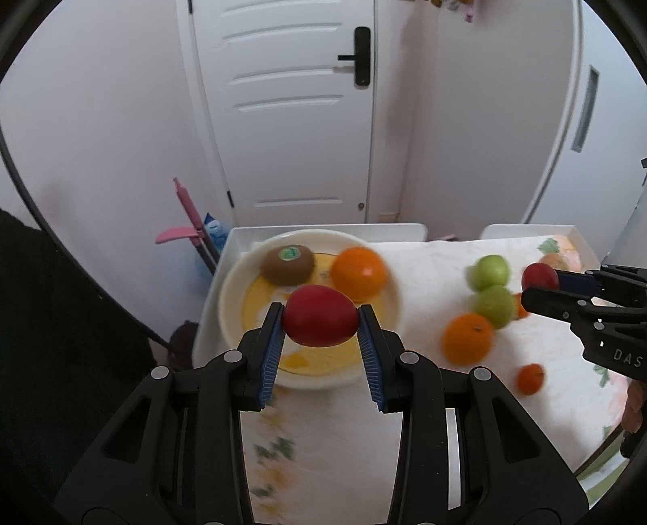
(1) Between the orange fruit @ x=468, y=338 and the red tomato @ x=320, y=316, which is tinier in actual size? Return JSON.
Solution: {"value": "red tomato"}
(2) For the orange fruit @ x=468, y=338, the stationary target, which direction must the red tomato @ x=320, y=316 be moved horizontally in the image? Return JSON.
Solution: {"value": "right"}
(3) If the small orange @ x=522, y=316 stays put, which way does the red tomato @ x=320, y=316 go to reach it, right or left? Return JSON.
Solution: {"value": "right"}
(4) quick depth q: does the orange fruit @ x=468, y=338 need to go farther from the cam or closer to the cam to get to the red tomato @ x=320, y=316? Return JSON.
Solution: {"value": "closer"}
(5) depth check: moving the red tomato @ x=320, y=316 to the small orange @ x=522, y=316, does it go closer to the camera or farther from it? Return JSON.
Solution: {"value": "farther"}
